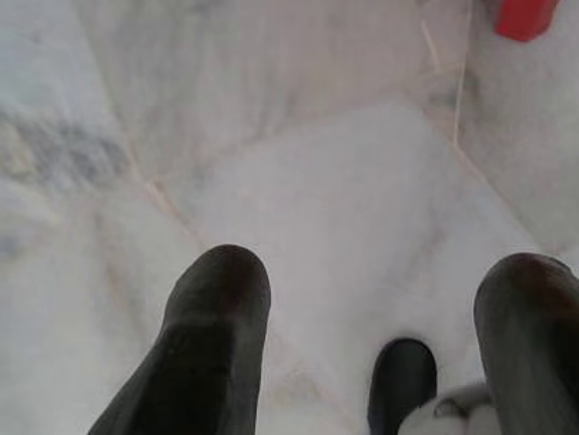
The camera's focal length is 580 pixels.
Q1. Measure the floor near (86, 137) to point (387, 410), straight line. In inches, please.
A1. 18.1 in

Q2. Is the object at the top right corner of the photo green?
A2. No, it's red.

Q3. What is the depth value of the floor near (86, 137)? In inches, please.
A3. 27.7 in

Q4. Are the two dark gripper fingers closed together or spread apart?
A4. The two gripper fingers are spread apart.

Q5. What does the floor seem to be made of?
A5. The floor seems to be made of marble or similar stone tiles.

